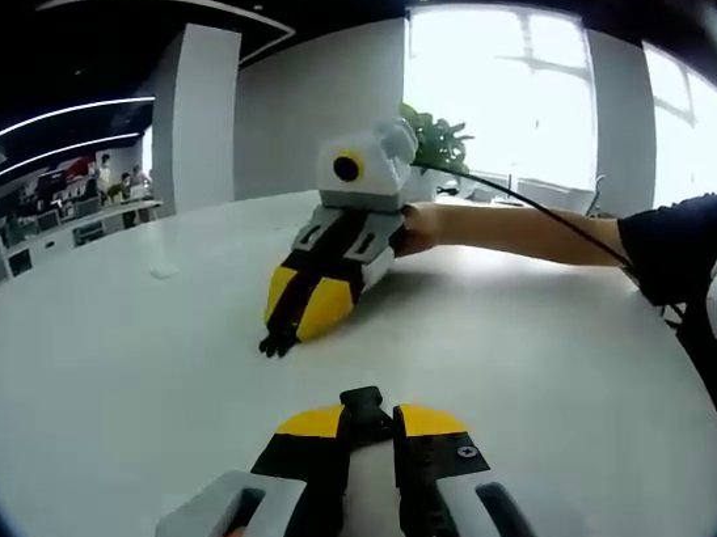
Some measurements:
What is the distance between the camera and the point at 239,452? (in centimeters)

10.0 centimeters

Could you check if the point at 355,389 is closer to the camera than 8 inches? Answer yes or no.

yes

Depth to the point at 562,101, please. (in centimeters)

147.8 centimeters

